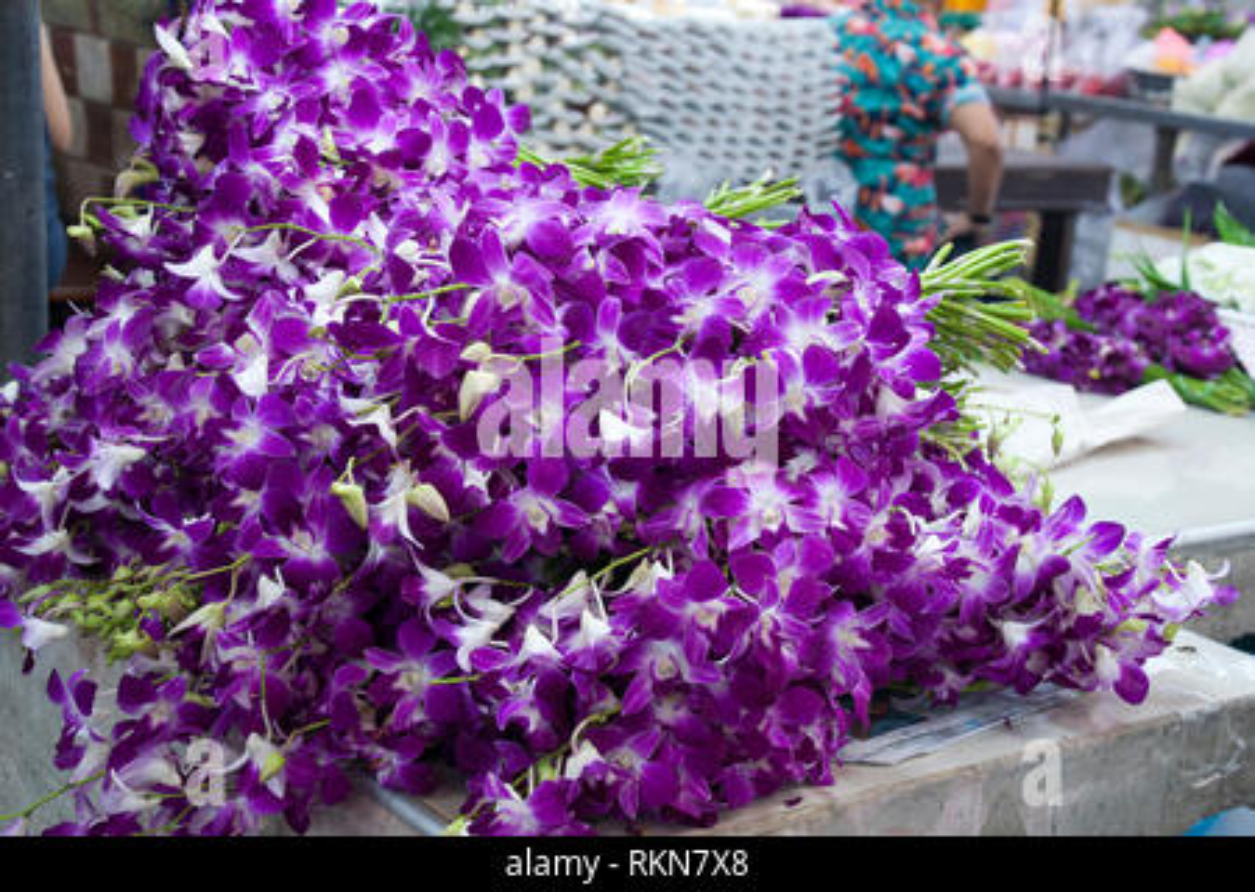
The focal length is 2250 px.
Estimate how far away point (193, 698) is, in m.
2.01
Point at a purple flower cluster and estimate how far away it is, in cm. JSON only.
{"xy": [1133, 341], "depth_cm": 309.7}
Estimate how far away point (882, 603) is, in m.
2.03
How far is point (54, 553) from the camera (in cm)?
217.8
